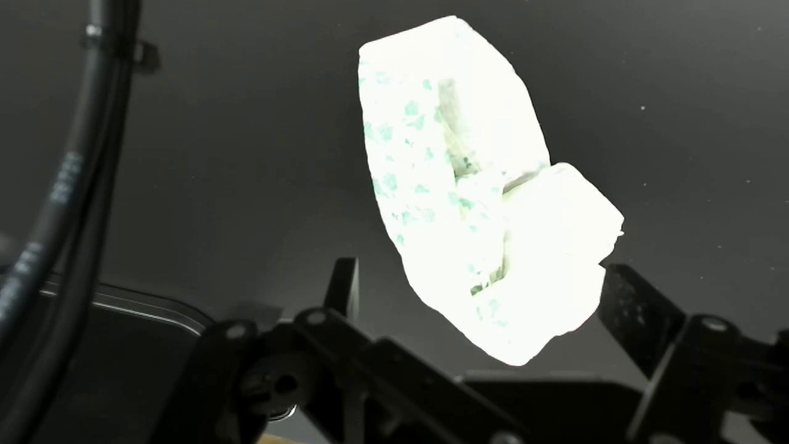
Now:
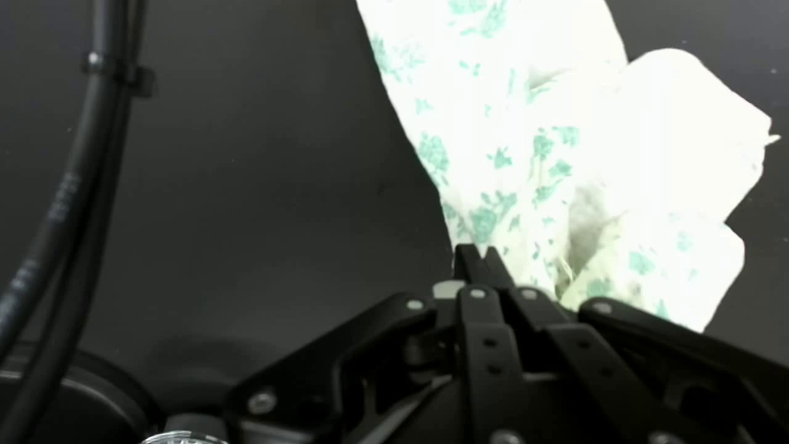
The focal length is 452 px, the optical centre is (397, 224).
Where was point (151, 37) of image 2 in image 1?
[245, 131]
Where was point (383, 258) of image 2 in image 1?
[381, 268]
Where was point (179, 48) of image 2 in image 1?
[261, 138]
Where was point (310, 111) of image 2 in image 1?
[339, 180]
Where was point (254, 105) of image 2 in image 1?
[305, 173]
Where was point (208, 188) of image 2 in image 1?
[273, 217]
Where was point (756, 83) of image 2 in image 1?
[634, 189]
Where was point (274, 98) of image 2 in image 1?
[317, 170]
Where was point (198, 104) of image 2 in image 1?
[271, 170]
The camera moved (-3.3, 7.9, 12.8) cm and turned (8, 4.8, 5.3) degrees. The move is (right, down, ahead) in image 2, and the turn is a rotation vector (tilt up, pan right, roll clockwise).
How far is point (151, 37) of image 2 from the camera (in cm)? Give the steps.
In image 1: (245, 131)
Lens distortion: small
Corrected for the turn = (245, 131) rotated by (-8, -4.8, -5.3) degrees = (199, 210)
Parallax in y = 210 - 37 = 173 px
Pixels from centre = 210 - 224 = -14 px
Depth = (focal length · move down - pixels from centre · move ahead) / parallax = (452 · 7.9 - (-14) · 12.8) / 173 = (3570.8 - (-179.2)) / 173 = 3750 / 173 = 21.7 cm
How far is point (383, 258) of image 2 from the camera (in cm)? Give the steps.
In image 1: (381, 268)
Lens distortion: small
Corrected for the turn = (381, 268) rotated by (-8, -4.8, -5.3) degrees = (349, 337)
Parallax in y = 337 - 258 = 79 px
Pixels from centre = 337 - 224 = 113 px
Depth = (focal length · move down - pixels from centre · move ahead) / parallax = (452 · 7.9 - 113 · 12.8) / 79 = (3570.8 - 1446.4) / 79 = 2124.4 / 79 = 26.9 cm
